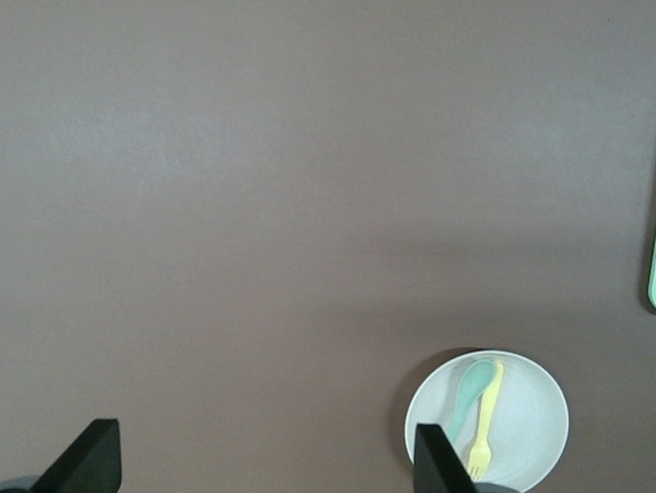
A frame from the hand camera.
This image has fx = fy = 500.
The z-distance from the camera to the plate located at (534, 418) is 62.3 centimetres.
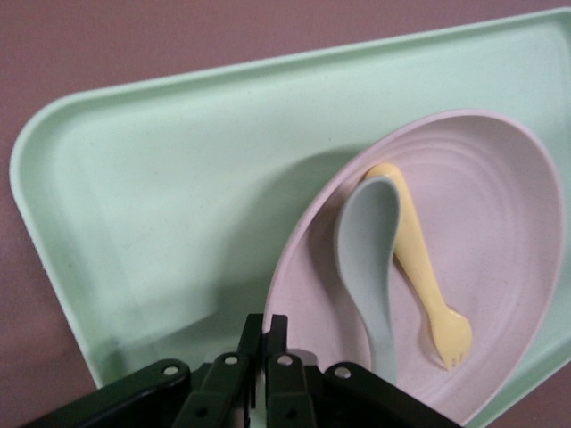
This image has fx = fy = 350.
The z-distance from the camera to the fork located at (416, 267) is 18.6 centimetres.
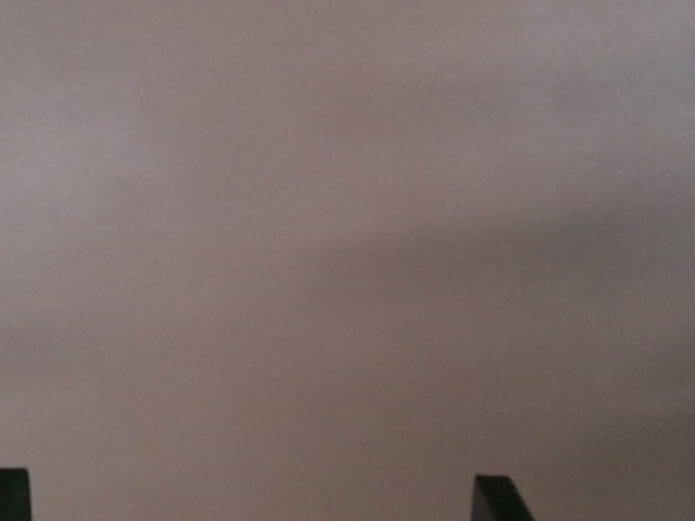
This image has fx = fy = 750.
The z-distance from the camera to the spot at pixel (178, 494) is 43.7 centimetres.
